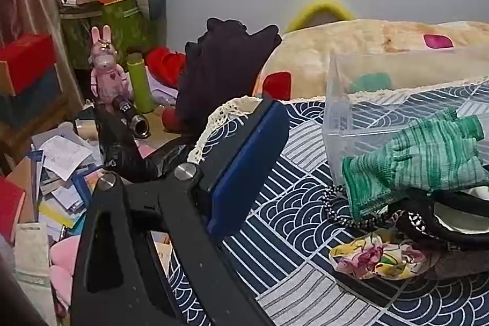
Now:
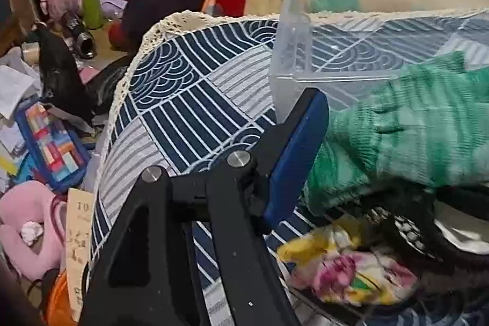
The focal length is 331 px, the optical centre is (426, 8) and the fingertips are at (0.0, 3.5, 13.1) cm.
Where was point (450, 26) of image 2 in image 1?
[464, 93]
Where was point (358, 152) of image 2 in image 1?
[383, 174]
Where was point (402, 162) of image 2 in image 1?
[410, 176]
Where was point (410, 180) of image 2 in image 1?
[416, 187]
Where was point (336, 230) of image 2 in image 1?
[373, 236]
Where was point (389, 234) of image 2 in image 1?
[405, 226]
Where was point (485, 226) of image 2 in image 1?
[471, 219]
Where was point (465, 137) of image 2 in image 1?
[452, 159]
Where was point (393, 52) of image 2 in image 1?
[417, 118]
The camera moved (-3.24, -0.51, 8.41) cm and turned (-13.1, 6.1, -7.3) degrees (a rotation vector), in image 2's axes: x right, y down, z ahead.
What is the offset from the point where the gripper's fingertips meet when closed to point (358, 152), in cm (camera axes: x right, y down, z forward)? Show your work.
Same point in image 1: (383, 174)
Lens distortion: too large to triangulate
Depth by eye ≈ 13.5 cm
Right of the camera ≈ -3.0 cm
Down from the camera ≈ 6.4 cm
Offset = (right, down, depth) - fingertips = (-3.0, 6.4, 13.5) - (0.0, 3.5, 13.1) = (-3.0, 2.9, 0.4) cm
Would closing now pinch that exact spot? no
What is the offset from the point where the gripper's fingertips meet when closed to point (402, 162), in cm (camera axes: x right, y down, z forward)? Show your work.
Same point in image 1: (410, 176)
Lens distortion: too large to triangulate
Depth by eye ≈ 12.8 cm
Right of the camera ≈ -1.0 cm
Down from the camera ≈ 6.5 cm
Offset = (right, down, depth) - fingertips = (-1.0, 6.5, 12.8) - (0.0, 3.5, 13.1) = (-1.0, 3.0, -0.3) cm
Would closing now pinch that exact spot? no
